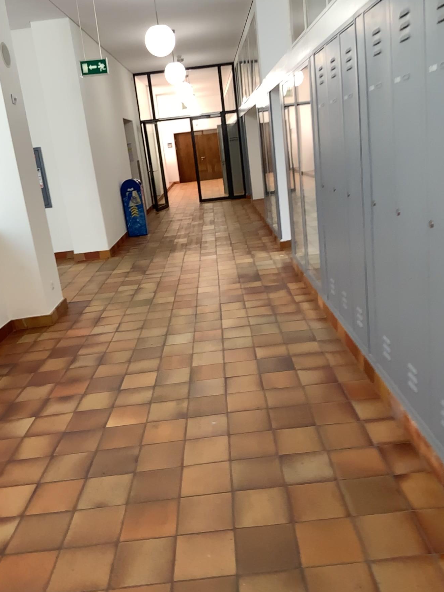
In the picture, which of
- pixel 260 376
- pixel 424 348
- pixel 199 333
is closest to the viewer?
pixel 424 348

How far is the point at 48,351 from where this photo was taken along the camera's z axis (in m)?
4.65

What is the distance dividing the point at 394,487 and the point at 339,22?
8.67ft

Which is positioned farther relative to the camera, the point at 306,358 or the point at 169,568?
the point at 306,358

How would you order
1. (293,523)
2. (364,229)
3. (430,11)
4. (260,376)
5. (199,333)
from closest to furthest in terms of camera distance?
(430,11), (293,523), (364,229), (260,376), (199,333)

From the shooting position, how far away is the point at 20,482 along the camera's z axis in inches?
111

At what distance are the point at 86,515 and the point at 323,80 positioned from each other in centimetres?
321

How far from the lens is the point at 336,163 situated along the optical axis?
3.75 metres

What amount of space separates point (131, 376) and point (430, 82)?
9.14ft

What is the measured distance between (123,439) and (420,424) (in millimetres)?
1607

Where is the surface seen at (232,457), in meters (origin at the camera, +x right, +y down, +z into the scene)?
(0.06, 0.83, 2.82)

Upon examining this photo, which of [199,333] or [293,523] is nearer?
[293,523]

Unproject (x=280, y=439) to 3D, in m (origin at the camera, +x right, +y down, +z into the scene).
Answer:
(0.32, 0.77, 2.94)

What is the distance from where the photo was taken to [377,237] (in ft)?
9.95

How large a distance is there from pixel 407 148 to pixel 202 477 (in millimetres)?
1833

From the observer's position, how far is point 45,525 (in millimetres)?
2471

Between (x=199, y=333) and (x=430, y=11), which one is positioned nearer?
(x=430, y=11)

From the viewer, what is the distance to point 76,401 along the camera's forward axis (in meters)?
3.67

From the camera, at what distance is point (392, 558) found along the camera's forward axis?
6.78 ft

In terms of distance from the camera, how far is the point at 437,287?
2.23 m

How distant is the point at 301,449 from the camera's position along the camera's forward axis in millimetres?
2821

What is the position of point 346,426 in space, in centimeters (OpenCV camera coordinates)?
(69, 72, 299)

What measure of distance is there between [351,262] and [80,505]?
2231 millimetres
